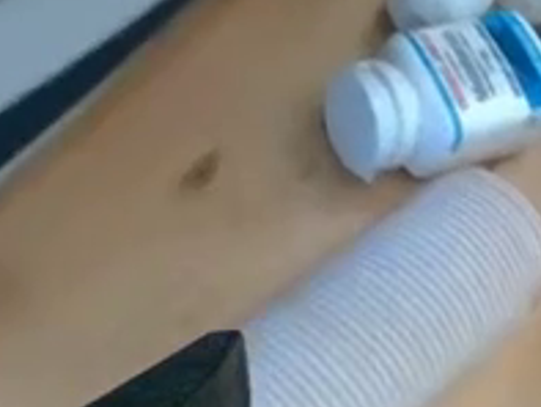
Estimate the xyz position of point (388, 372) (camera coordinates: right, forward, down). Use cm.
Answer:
(3.7, 27.2, 5.2)

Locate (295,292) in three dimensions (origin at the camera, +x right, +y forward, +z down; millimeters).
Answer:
(9, 291, 29)

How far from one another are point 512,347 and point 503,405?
2.4 cm

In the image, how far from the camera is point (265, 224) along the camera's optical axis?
1.088ft

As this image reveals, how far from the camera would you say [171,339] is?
305 mm

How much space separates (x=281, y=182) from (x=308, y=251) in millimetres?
29

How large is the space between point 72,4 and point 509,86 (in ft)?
0.606

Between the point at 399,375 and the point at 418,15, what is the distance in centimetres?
16.1

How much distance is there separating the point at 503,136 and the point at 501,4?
0.086m

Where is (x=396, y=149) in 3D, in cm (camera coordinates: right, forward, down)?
(4.6, 32.1, -1.9)

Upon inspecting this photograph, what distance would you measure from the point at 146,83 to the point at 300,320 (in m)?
0.117

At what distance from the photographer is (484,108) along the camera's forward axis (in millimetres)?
323

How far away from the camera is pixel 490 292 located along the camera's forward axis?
29.3 centimetres

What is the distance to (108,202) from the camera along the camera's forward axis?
32.0 cm

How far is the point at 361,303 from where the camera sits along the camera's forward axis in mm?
280

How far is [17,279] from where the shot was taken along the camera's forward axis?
30.1 cm

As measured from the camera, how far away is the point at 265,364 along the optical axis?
0.268 meters

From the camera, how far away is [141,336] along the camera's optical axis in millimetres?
303
